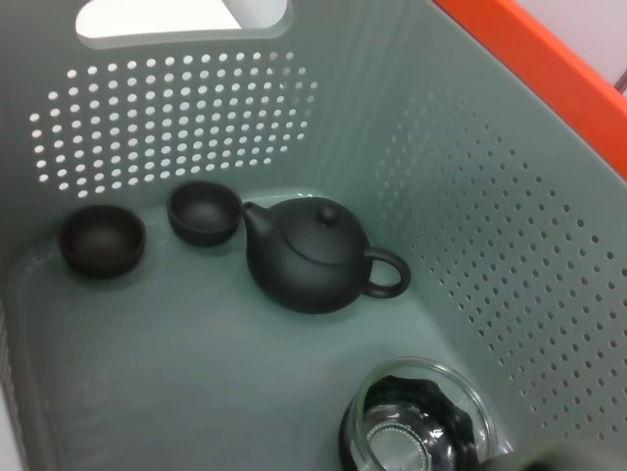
Query: the depth at the black teapot seen at (309,255), in m? Leave out the unit.
Result: 0.359
Query: Between the black teapot seen at (309,255) and point (466,290), what's the distance, in m? Leave out the unit.
Result: 0.101
Query: As seen in the photo, which lies farther from the camera: point (170,162) or point (578,402)?
Result: point (170,162)
Query: How far off is point (193,358) from whoever took this picture, in m? Leave out the unit.
Result: 0.341
Query: How far away from the viewer does point (466,290) sit, in m? Leave out the unit.
Result: 0.371
Query: How far away from the viewer does point (329,329) sit, in m? Leave out the unit.
Result: 0.378
